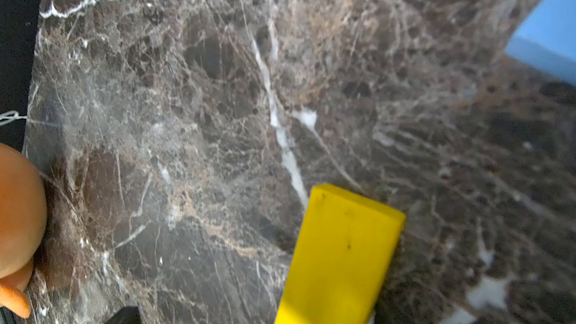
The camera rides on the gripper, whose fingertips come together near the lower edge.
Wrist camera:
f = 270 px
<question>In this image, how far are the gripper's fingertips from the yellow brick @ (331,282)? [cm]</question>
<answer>2.9 cm</answer>
